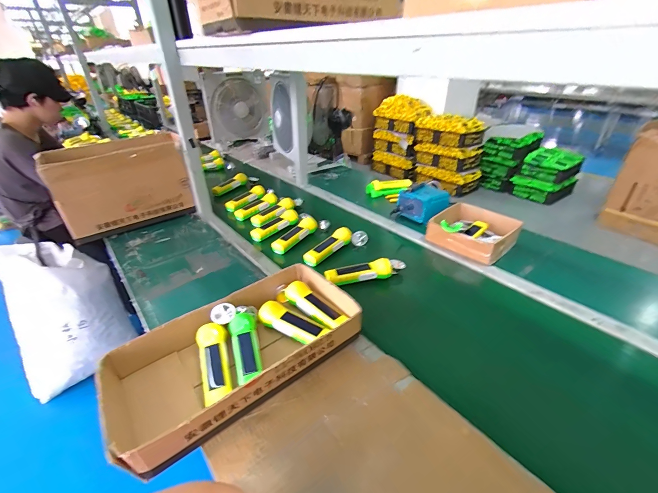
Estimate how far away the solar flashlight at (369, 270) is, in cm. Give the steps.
Opposite edges: (327, 279), (404, 262)
True size ≈ 20.2 cm
Size in the image = √((404 - 327)² + (279 - 262)²) = 79 px
Focal length ≈ 320 px
Depth = focal length × true size / size in the image = 320 × 20.2 / 79 = 81.8 cm
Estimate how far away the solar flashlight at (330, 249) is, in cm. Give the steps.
Opposite edges: (304, 262), (350, 230)
True size ≈ 16.4 cm
Size in the image = √((350 - 304)² + (262 - 230)²) = 56 px
Depth = focal length × true size / size in the image = 320 × 16.4 / 56 = 93.7 cm
